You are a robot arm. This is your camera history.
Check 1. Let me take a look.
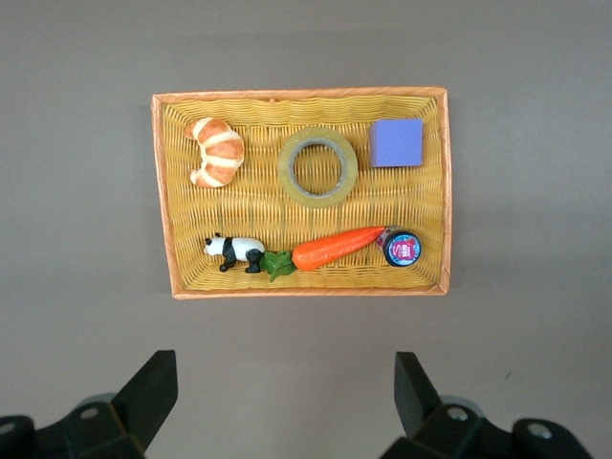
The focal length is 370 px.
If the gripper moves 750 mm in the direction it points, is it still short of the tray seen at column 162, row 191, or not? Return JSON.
{"value": false}

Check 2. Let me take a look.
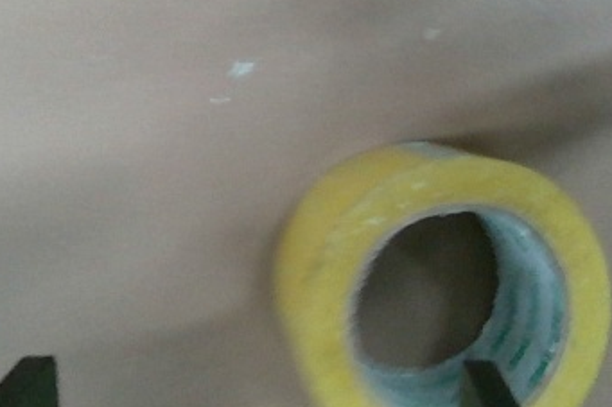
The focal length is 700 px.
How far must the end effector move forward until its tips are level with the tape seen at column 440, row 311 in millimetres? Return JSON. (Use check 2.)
{"value_mm": 112}

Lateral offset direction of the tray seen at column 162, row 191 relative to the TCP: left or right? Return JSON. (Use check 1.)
{"value": "left"}

